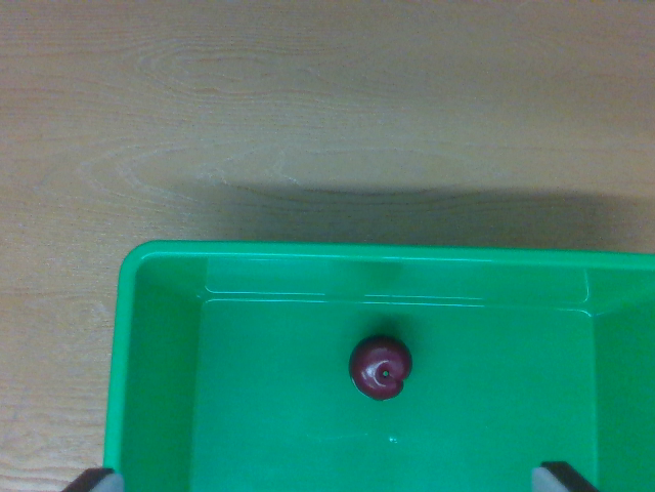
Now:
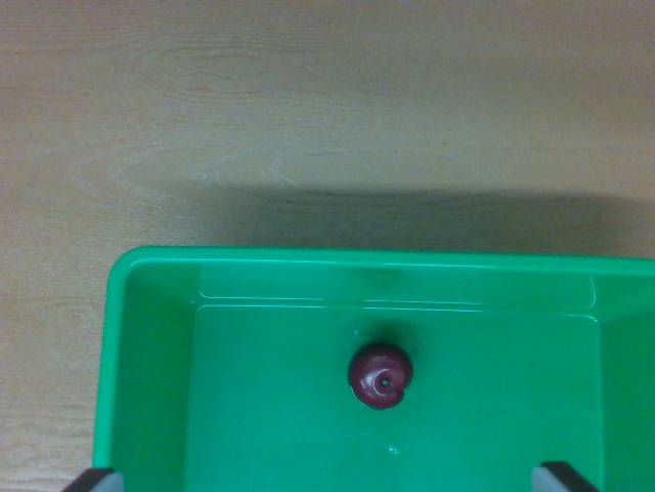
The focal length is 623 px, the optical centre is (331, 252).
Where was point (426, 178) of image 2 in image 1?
[425, 177]
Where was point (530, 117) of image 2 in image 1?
[526, 118]
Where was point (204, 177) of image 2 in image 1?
[209, 176]
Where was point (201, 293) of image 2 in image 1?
[207, 288]
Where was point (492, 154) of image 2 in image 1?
[489, 153]
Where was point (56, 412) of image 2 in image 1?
[67, 403]
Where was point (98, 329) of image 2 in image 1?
[107, 323]
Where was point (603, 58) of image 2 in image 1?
[596, 61]
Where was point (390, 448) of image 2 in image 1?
[390, 438]
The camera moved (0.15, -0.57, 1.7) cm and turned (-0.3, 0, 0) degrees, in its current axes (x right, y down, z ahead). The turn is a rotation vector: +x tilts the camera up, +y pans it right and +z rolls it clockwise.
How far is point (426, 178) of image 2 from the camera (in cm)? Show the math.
In image 1: (425, 177)
Lens distortion: small
Without the rotation = (425, 177) rotated by (0.3, 0, 0) degrees = (425, 174)
Disparity in y = 174 − 178 = -4 px, too small to triangulate
Depth ≈ 55.2 cm
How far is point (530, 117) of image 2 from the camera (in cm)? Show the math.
In image 1: (526, 118)
Lens distortion: small
Without the rotation = (526, 118) rotated by (0.3, 0, 0) degrees = (526, 115)
Disparity in x = 526 − 530 = -4 px, too small to triangulate
Depth ≈ 56.0 cm
